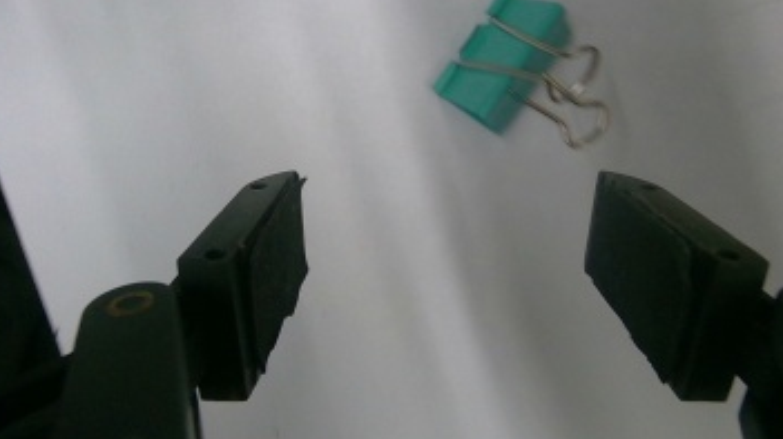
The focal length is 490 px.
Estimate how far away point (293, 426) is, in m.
0.188
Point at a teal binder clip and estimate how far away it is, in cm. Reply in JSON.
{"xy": [514, 45], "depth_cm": 15.5}
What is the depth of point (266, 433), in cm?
18.9
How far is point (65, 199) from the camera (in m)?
0.191
